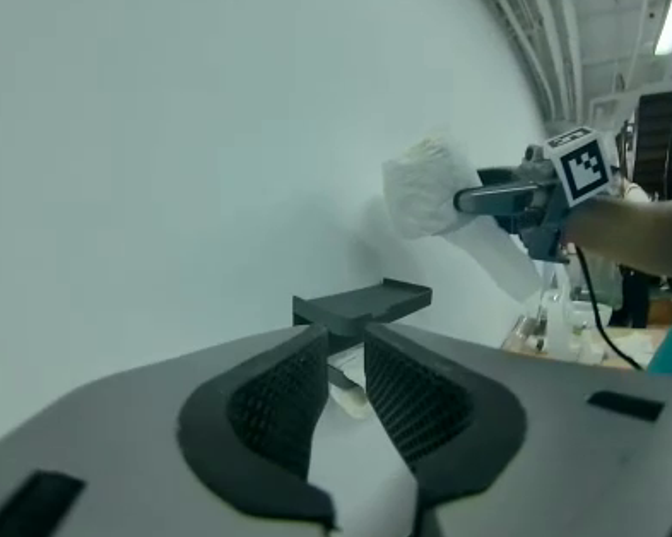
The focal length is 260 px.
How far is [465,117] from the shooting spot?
0.612m

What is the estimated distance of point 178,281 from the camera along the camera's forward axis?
224 millimetres

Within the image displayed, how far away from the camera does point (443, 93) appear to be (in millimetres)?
513

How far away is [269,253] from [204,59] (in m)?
0.221

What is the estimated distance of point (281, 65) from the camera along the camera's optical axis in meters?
0.245

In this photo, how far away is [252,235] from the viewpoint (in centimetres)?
26.7

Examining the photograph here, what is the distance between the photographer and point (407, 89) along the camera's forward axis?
415 mm

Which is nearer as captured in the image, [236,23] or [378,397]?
[378,397]

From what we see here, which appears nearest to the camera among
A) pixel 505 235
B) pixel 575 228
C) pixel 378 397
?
pixel 378 397

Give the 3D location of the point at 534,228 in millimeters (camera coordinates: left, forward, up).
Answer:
(-243, 269, 37)

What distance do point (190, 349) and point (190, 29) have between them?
1.063 ft

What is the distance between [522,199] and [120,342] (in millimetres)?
417

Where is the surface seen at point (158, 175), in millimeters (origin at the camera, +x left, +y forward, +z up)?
(160, 194, 75)

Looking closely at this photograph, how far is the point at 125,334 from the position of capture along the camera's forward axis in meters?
0.197

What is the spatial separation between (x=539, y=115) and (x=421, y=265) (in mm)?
2912

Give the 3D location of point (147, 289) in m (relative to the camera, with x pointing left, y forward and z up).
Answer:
(0.165, 0.207, -0.026)

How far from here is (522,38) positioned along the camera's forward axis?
1.057 meters

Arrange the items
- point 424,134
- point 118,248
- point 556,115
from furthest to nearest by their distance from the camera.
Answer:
point 556,115 → point 424,134 → point 118,248

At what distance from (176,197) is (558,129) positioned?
441.1 cm

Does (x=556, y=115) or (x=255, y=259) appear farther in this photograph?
(x=556, y=115)

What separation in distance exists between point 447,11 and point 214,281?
99.1cm

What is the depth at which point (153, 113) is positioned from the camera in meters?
0.176

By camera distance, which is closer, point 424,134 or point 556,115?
point 424,134
